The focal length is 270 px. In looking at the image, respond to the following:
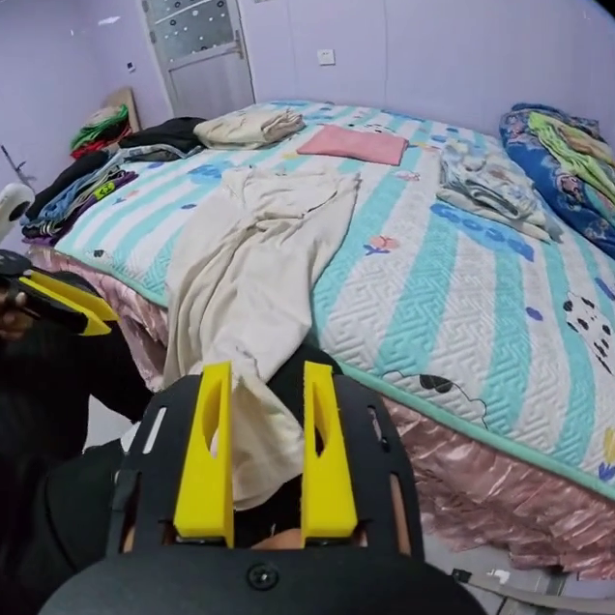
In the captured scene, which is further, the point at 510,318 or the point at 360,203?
the point at 360,203

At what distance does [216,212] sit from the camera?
0.578 meters

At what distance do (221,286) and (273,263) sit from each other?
3.51 inches

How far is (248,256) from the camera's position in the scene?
457 millimetres

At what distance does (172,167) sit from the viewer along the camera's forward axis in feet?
2.814

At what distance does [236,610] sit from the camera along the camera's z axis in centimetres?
2.7

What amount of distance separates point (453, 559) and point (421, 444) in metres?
0.611

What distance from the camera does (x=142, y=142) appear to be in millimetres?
911

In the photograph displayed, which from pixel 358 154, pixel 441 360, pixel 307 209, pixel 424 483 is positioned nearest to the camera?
pixel 441 360

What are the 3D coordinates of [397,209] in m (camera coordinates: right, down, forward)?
(0.196, -0.215, 0.578)

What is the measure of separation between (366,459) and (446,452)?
36.3 cm

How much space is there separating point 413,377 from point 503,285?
0.261 metres

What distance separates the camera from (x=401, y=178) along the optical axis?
702 millimetres

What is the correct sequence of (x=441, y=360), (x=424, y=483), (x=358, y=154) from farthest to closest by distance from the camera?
(x=358, y=154), (x=424, y=483), (x=441, y=360)

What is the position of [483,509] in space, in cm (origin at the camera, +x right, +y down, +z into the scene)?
(37.6, 37.0, 39.6)

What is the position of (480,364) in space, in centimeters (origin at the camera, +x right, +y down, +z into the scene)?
(22.9, 6.2, 32.4)

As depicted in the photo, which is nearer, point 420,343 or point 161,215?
point 420,343

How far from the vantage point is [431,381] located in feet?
1.068

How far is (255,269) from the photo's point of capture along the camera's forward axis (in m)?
0.436

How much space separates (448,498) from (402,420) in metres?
0.270

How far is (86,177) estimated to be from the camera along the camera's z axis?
673mm

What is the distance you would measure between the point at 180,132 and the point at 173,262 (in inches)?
31.41

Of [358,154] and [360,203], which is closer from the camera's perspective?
[360,203]
